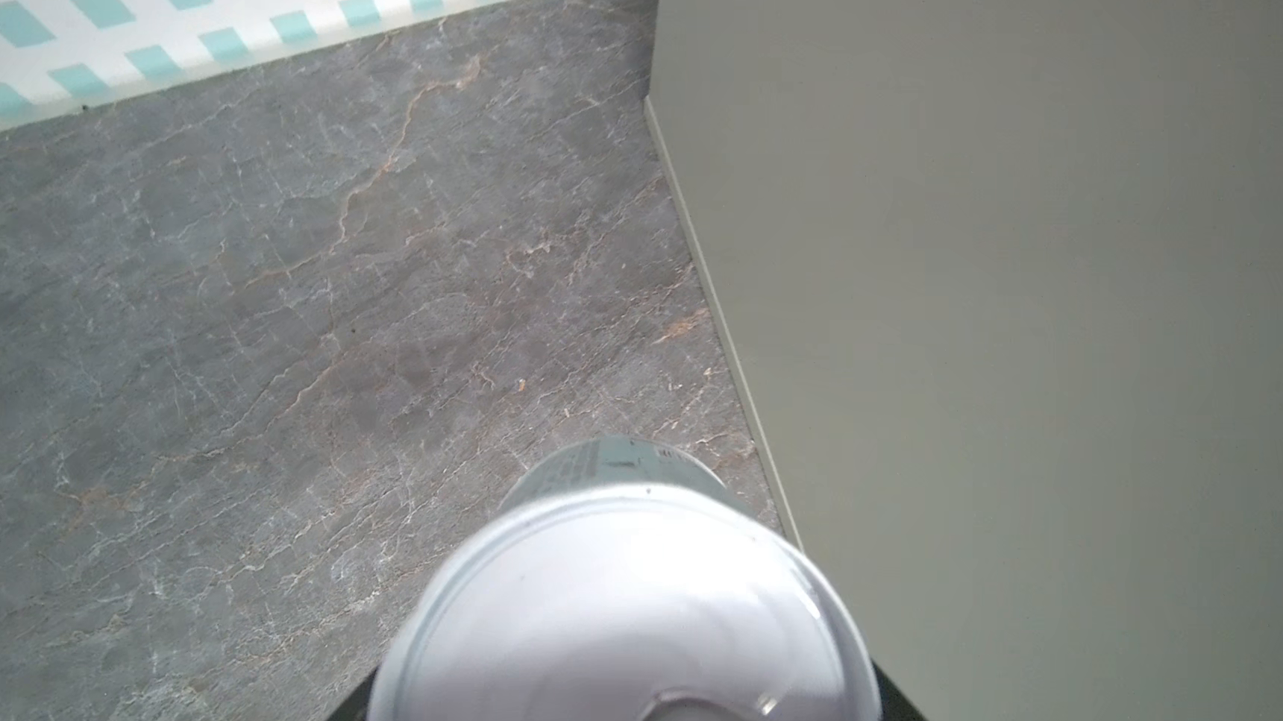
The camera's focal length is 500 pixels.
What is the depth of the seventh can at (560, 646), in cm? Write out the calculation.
Actual size ≈ 7.1 cm
Edge pixels: (390, 646), (864, 646)
Apparent size = 864 - 390 = 474 px
Distance from the camera = focal length * actual size / apparent size = 500 * 7.1 / 474 = 7.5 cm
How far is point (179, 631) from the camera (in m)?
0.325
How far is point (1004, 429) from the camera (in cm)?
15.6
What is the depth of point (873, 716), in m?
0.075
